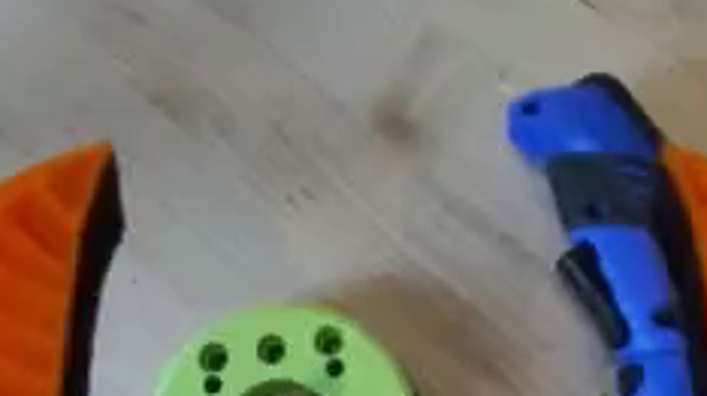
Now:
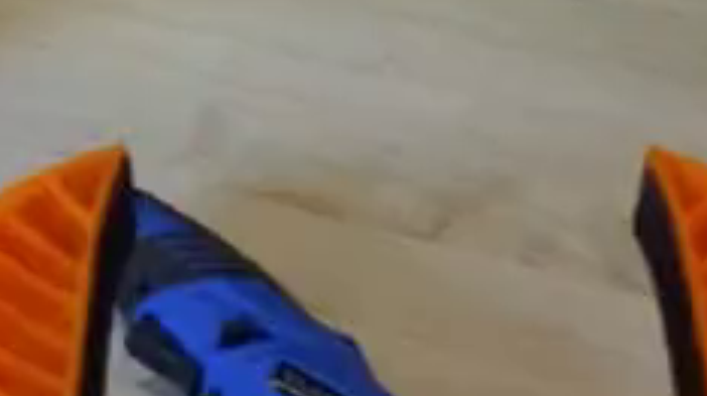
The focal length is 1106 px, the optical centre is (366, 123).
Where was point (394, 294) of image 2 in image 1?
[359, 42]
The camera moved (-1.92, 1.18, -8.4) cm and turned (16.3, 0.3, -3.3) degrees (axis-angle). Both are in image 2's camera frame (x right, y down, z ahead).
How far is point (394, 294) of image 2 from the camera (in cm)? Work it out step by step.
Match in image 1: (359, 42)
Lens distortion: small
Corrected for the turn = (359, 42) rotated by (-16.3, -0.3, 3.3) degrees = (349, 360)
Shift in y = 360 − 294 = 66 px
Pixels from centre = 360 − 123 = 237 px
Depth = (focal length × move down − pixels from centre × move ahead) ÷ shift = (1106 × 1.18 − 237 × (-8.4)) ÷ 66 = (1305.08 − (-1990.8)) ÷ 66 = 3295.88 ÷ 66 = 49.9 cm
